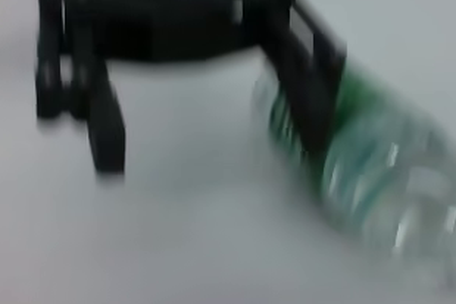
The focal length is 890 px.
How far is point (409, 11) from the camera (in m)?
0.636
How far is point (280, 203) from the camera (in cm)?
45.4
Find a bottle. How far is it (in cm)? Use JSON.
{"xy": [396, 185], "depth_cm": 38.8}
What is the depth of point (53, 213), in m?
0.457
